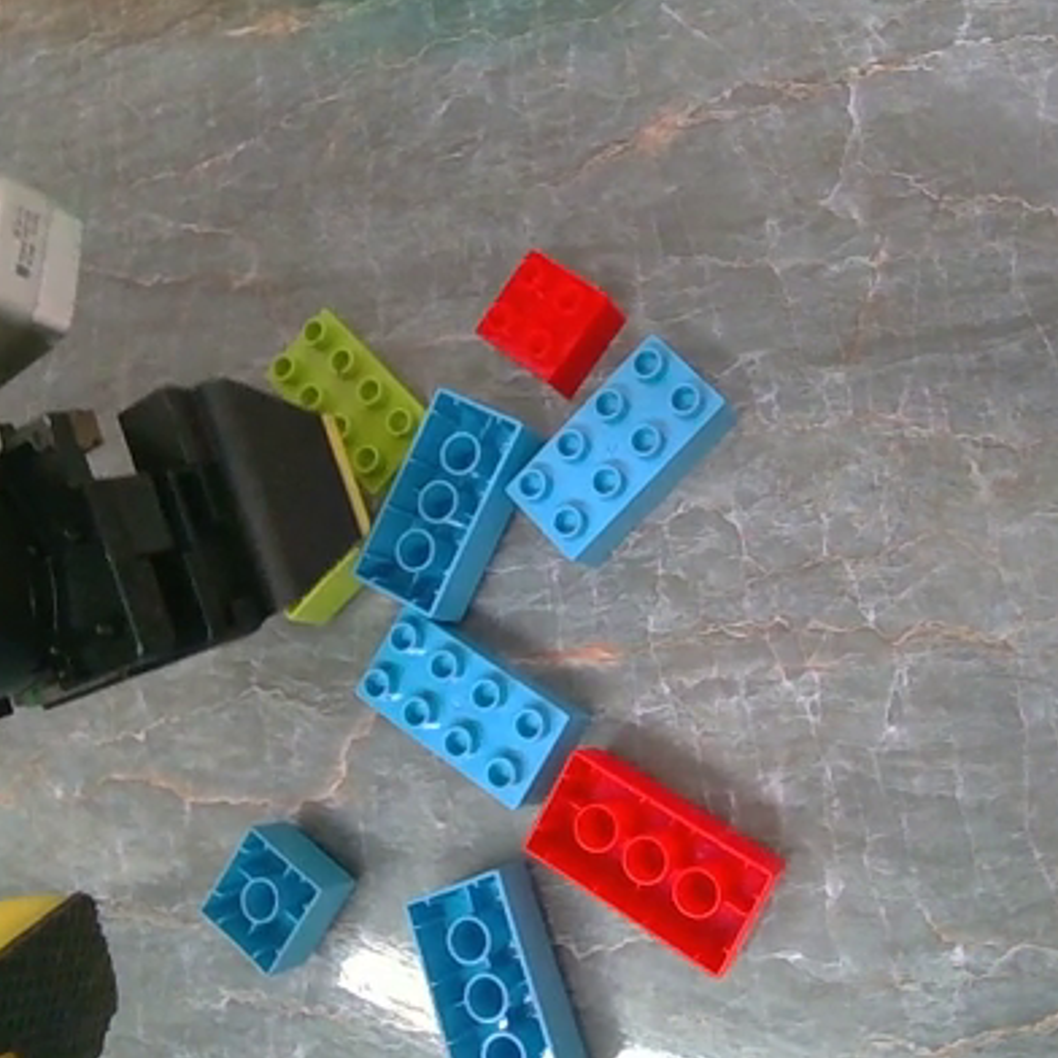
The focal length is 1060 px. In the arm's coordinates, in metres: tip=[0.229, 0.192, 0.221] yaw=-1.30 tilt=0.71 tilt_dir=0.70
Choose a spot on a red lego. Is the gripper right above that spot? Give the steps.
Red lego: at (616, 832)
Where the gripper would land: (878, 807)
Error right in the picture ~ -0.067 m
Error up in the picture ~ -0.006 m
Picture right, in the arm's axes = (cos(yaw), sin(yaw)) = (cos(-1.30), sin(-1.30)) = (0.267, -0.964)
Picture up, in the arm's axes = (-sin(yaw), cos(yaw)) = (0.964, 0.267)
Move = error right * picture right + error up * picture up = -0.067 * (0.267, -0.964) + (-0.006) * (0.964, 0.267) = (-0.024, 0.063) m
Target = tip + move = (0.229, 0.192) + (-0.024, 0.063) = (0.205, 0.255) m
Distance to move = sqrt((-0.024)**2 + 0.063**2) = 0.067 m
Lined up (within 0.02 m)? 0.067 >= 0.02, so no
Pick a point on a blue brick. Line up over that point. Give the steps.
Blue brick: at (508, 1021)
Where the gripper would land: (878, 807)
Error right in the picture ~ -0.100 m
Error up in the picture ~ -0.058 m
Picture right, in the arm's axes = (cos(yaw), sin(yaw)) = (cos(-1.30), sin(-1.30)) = (0.267, -0.964)
Picture up, in the arm's axes = (-sin(yaw), cos(yaw)) = (0.964, 0.267)
Move = error right * picture right + error up * picture up = -0.100 * (0.267, -0.964) + (-0.058) * (0.964, 0.267) = (-0.083, 0.081) m
Target = tip + move = (0.229, 0.192) + (-0.083, 0.081) = (0.146, 0.273) m
Distance to move = sqrt((-0.083)**2 + 0.081**2) = 0.116 m
Lined up before moving (within 0.02 m)? 0.116 >= 0.02, so no
